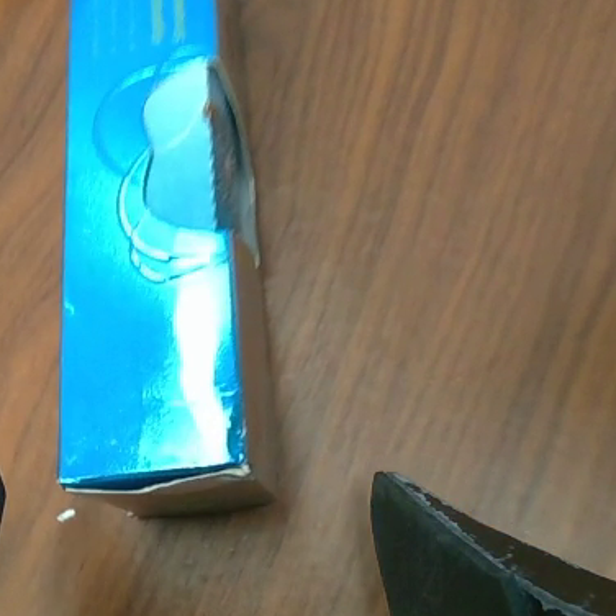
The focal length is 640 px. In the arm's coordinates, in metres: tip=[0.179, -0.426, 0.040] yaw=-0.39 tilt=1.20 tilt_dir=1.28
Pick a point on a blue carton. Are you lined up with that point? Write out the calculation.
Blue carton: at (164, 346)
Spot straight below the gripper: (184, 490)
Error right in the image: about 0.002 m
Error up in the image: about 0.027 m
Image right, in the arm's axes = (cos(yaw), sin(yaw)) = (cos(-0.39), sin(-0.39)) = (0.925, -0.380)
Image up, in the arm's axes = (-sin(yaw), cos(yaw)) = (0.380, 0.925)
Move = error right * image right + error up * image up = 0.002 * (0.925, -0.380) + 0.027 * (0.380, 0.925) = (0.012, 0.024) m
Goal = tip + move = (0.179, -0.426) + (0.012, 0.024) = (0.191, -0.402) m
Length of the move = sqrt(0.012^2 + 0.024^2) = 0.027 m
Lined up (within 0.02 m)? 0.027 >= 0.02, so no
